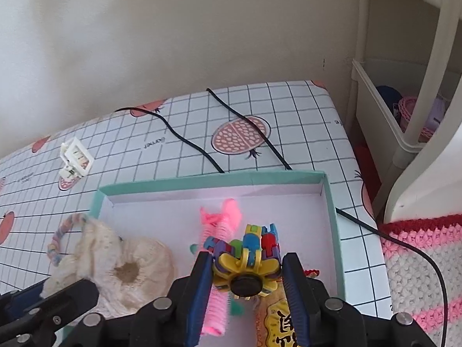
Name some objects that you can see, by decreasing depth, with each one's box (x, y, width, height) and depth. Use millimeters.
1. white plastic clip: [59, 137, 35, 44]; 270 mm
2. pink toy: [199, 199, 43, 137]; 179 mm

